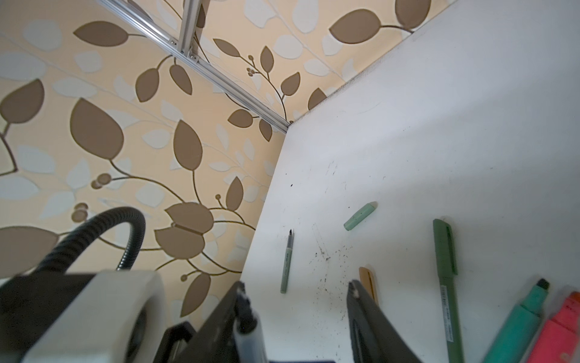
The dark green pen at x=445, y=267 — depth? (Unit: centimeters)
I'd say 21.0 cm.
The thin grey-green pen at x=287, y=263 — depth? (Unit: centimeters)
I'd say 42.9 cm.
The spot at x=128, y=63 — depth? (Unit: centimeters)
I'd say 57.2 cm.
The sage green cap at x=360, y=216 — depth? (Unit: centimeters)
I'd say 32.7 cm.
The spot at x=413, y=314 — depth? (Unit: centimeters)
I'd say 22.2 cm.
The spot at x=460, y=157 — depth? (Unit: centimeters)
I'd say 25.1 cm.
